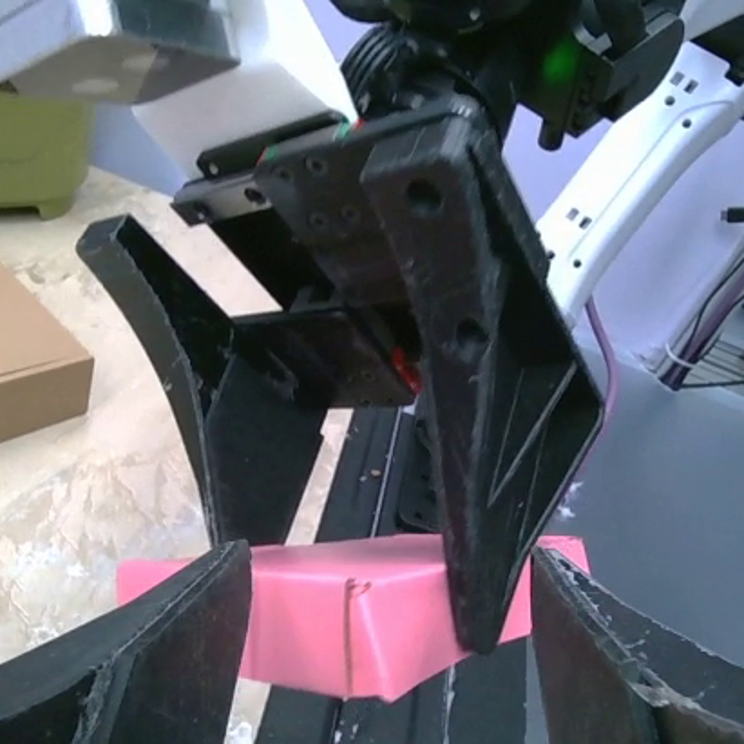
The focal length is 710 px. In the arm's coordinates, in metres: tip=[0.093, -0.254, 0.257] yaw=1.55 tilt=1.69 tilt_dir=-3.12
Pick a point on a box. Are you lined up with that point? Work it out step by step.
Box: pixel (344, 618)
Spot straight below the gripper: (379, 572)
Error right in the picture ≈ -0.007 m
Error up in the picture ≈ -0.012 m
Picture right, in the arm's axes = (cos(yaw), sin(yaw)) = (cos(1.55), sin(1.55)) = (0.021, 1.000)
Picture up, in the arm's axes = (-sin(yaw), cos(yaw)) = (-1.000, 0.021)
Move = error right · picture right + error up · picture up = -0.007 · (0.021, 1.000) + (-0.012) · (-1.000, 0.021) = (0.012, -0.007) m
Target = tip + move = (0.093, -0.254) + (0.012, -0.007) = (0.105, -0.261) m
Length of the move = √(0.012² + (-0.007)²) = 0.014 m
Lined up (within 0.02 m)? 0.014 < 0.02, so yes
